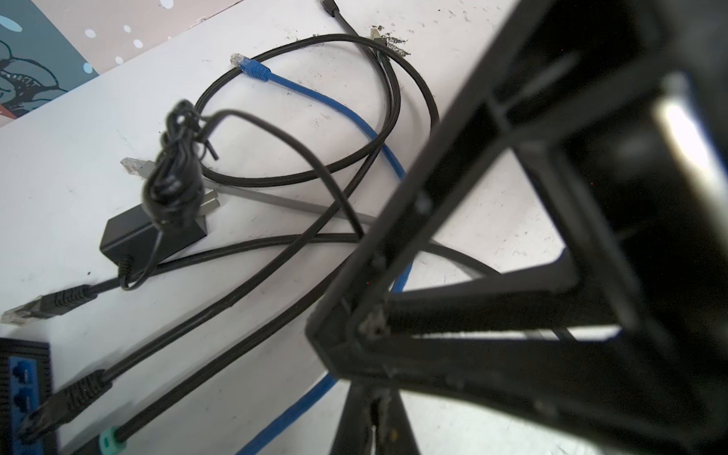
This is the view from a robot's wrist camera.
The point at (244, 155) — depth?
The point at (244, 155) sits 23.6 cm from the camera.
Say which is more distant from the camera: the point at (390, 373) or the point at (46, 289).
Between the point at (46, 289) and the point at (390, 373), the one that lies farther from the camera is the point at (46, 289).
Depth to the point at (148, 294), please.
In this image, the depth of the point at (148, 294) is roughly 18.5 cm.
